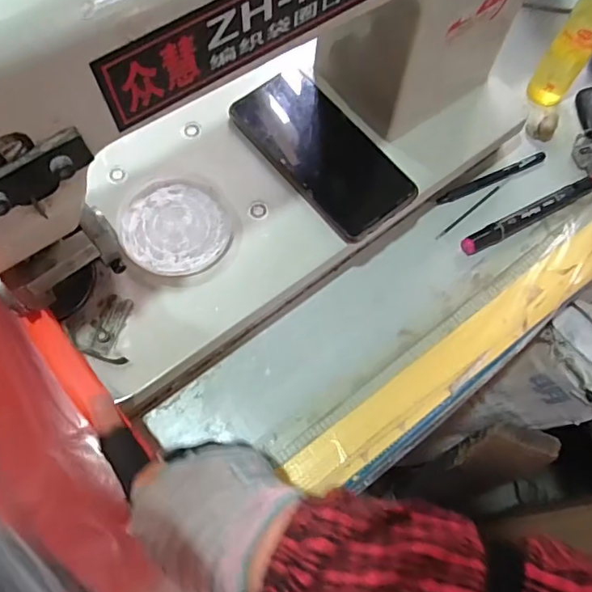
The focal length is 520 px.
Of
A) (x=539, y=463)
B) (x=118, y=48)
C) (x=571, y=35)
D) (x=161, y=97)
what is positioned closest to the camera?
(x=118, y=48)

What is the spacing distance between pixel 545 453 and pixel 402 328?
299 millimetres

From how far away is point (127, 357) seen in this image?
15.24 inches

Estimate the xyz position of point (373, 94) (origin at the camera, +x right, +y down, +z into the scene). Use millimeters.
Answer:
(64, -166, 432)

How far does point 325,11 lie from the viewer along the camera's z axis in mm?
279

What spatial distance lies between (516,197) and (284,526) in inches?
14.81

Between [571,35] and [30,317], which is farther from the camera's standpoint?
[571,35]

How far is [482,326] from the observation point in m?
0.46

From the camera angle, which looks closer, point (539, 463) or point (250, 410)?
point (250, 410)

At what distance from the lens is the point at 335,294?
18.33 inches

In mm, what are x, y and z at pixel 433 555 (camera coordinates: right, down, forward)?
(70, 132, 265)

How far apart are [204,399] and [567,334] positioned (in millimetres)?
361

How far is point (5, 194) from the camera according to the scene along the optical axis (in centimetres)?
23.2

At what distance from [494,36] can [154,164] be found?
12.02 inches

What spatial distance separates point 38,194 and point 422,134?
0.34m

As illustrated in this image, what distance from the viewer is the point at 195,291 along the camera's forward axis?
40.7 centimetres

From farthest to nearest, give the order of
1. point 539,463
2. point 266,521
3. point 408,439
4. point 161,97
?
point 539,463, point 408,439, point 266,521, point 161,97

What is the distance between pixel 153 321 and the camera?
1.306 ft

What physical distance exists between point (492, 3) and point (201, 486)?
38.9 centimetres

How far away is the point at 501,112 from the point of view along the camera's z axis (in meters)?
0.48

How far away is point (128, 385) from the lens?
1.250ft

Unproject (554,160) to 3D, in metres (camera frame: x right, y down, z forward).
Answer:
(0.256, -0.134, 0.519)
